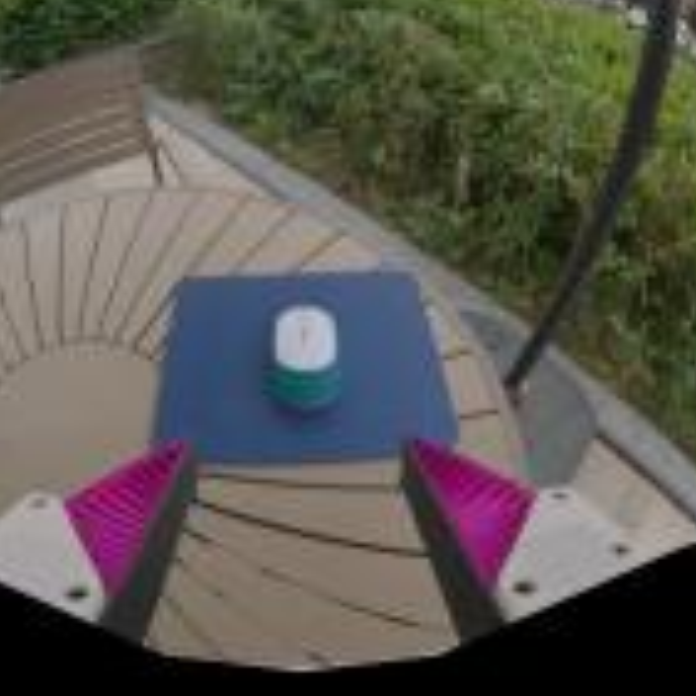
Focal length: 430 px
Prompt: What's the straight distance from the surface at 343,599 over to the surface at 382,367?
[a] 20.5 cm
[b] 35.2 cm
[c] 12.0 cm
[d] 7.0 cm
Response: a

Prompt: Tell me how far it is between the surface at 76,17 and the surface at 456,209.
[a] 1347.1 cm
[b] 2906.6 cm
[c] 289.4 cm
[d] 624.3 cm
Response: c

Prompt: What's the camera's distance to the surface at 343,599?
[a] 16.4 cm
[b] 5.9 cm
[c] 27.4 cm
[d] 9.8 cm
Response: c

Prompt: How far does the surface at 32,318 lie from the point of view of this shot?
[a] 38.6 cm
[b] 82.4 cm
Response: a

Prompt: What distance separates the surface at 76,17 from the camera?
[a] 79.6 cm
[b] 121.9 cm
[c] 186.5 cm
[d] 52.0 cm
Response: c

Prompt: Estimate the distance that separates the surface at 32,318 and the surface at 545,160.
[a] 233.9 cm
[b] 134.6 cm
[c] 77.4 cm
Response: b

